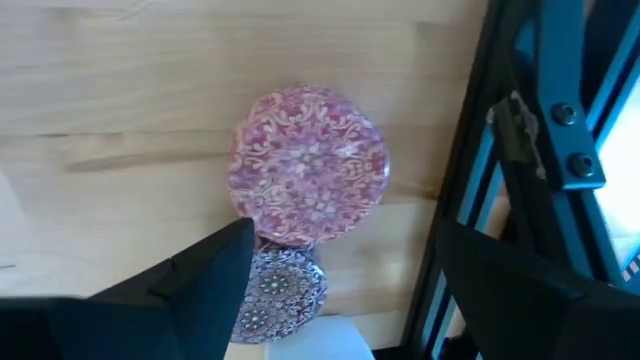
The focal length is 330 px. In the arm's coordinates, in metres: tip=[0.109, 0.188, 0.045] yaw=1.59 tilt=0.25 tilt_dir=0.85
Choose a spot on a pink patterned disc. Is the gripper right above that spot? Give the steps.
Pink patterned disc: pixel (308, 178)
Spot straight below the gripper: (335, 199)
Offset right in the image ≈ -0.011 m
Offset up in the image ≈ 0.009 m
Image right, in the arm's axes = (cos(yaw), sin(yaw)) = (cos(1.59), sin(1.59)) = (-0.019, 1.000)
Image up, in the arm's axes = (-sin(yaw), cos(yaw)) = (-1.000, -0.019)
Move = offset right × image right + offset up × image up = -0.011 × (-0.019, 1.000) + 0.009 × (-1.000, -0.019) = (-0.009, -0.011) m
Target = tip + move = (0.109, 0.188) + (-0.009, -0.011) = (0.100, 0.177) m
Length of the move = √((-0.009)² + (-0.011)²) = 0.014 m
Lined up (within 0.02 m)? 0.014 < 0.02, so yes
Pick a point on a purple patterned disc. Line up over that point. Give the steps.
Purple patterned disc: pixel (285, 293)
Spot straight below the gripper: (335, 199)
Offset right in the image ≈ -0.022 m
Offset up in the image ≈ -0.049 m
Image right, in the arm's axes = (cos(yaw), sin(yaw)) = (cos(1.59), sin(1.59)) = (-0.019, 1.000)
Image up, in the arm's axes = (-sin(yaw), cos(yaw)) = (-1.000, -0.019)
Move = offset right × image right + offset up × image up = -0.022 × (-0.019, 1.000) + (-0.049) × (-1.000, -0.019) = (0.049, -0.021) m
Target = tip + move = (0.109, 0.188) + (0.049, -0.021) = (0.158, 0.167) m
Length of the move = √(0.049² + (-0.021)²) = 0.053 m
Already lined up (within 0.02 m)? 0.053 ≥ 0.02, so no
